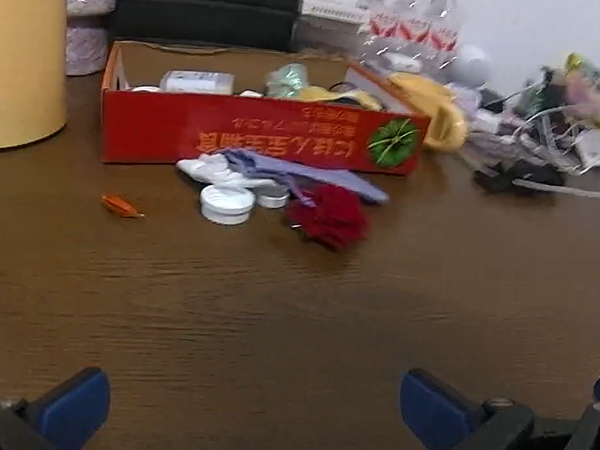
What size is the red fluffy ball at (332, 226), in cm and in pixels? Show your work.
True size ≈ 5.1 cm
Edge pixels: (313, 188), (344, 248)
Apparent size = √((344 - 313)² + (248 - 188)²) = 68 px
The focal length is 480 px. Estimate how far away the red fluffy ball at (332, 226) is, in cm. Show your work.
Distance from the camera = focal length · true size / apparent size = 480 · 5.1 / 68 = 36.0 cm
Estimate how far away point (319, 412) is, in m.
0.243
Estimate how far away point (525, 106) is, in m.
0.841
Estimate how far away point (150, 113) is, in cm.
40.0
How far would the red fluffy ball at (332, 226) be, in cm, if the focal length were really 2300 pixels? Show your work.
Distance from the camera = focal length · true size / apparent size = 2300 · 5.1 / 68 = 172.5 cm
